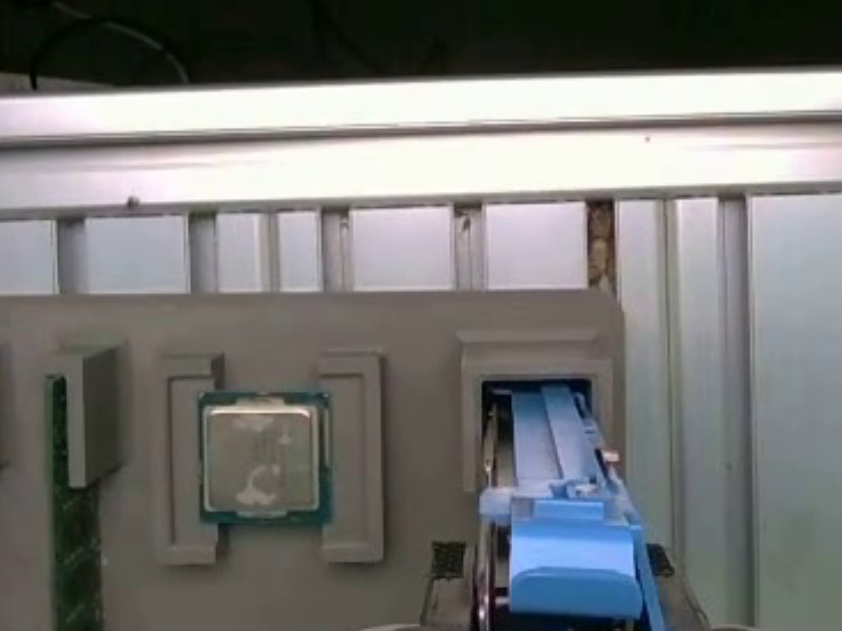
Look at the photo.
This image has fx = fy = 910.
Does the processor chip at (x=264, y=462) fit in 0.72 in of space side to side? Yes or no?
Answer:
no
I want to know how far the processor chip at (x=264, y=462) is from the camera. (Unit: inches)
Answer:
approx. 9.9 in
